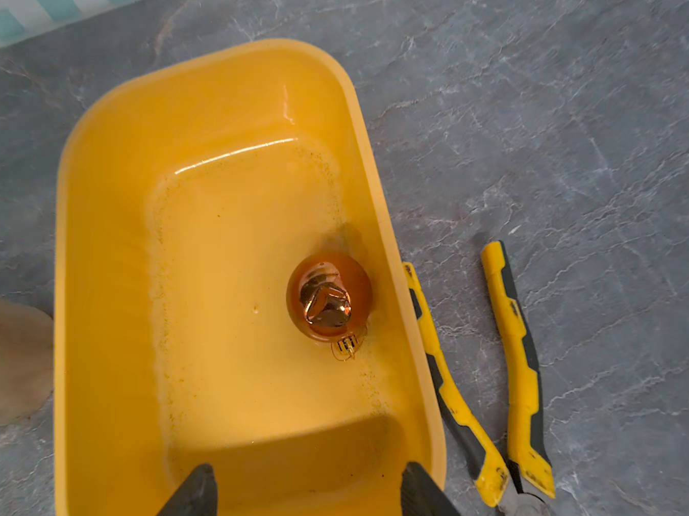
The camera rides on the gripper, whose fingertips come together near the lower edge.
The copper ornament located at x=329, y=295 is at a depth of 17 cm.
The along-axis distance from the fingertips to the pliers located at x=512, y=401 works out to 8 cm.
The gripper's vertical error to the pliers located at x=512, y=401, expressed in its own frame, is 4 cm down.
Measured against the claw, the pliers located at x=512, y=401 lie right.
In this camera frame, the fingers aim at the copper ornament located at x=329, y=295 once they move up.
